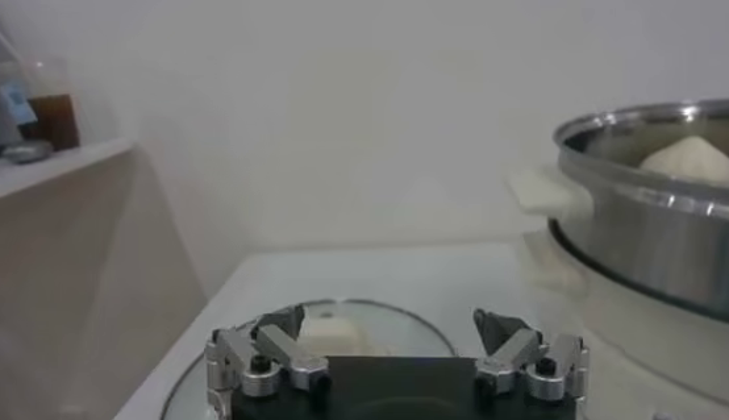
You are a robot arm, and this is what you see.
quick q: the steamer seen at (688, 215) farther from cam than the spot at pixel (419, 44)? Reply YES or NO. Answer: NO
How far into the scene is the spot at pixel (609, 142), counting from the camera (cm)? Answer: 39.0 cm
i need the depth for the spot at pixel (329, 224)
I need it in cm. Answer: 70.3 cm
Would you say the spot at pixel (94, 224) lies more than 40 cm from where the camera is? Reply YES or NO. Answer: YES
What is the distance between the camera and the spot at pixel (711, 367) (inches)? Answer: 9.2 in
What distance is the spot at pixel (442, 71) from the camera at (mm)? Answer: 593 mm
